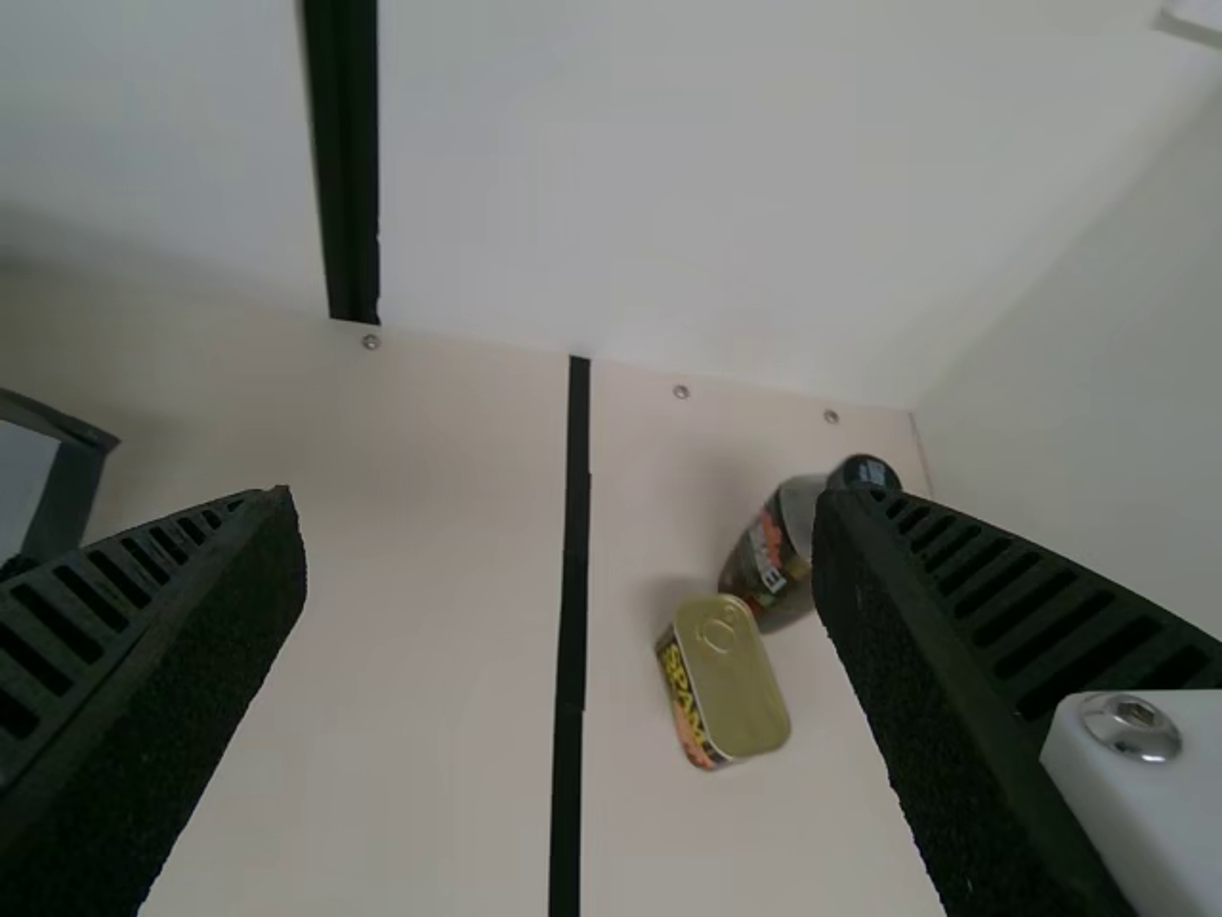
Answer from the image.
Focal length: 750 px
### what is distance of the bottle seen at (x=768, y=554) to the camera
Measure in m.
Approx. 0.460 m.

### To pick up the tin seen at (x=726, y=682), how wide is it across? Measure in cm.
Approx. 6.6 cm.

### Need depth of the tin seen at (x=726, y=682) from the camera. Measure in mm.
Approx. 458 mm.

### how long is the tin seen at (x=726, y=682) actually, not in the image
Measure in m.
Approx. 0.100 m.

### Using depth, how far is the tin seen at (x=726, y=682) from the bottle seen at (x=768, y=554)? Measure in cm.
Approx. 8.2 cm.

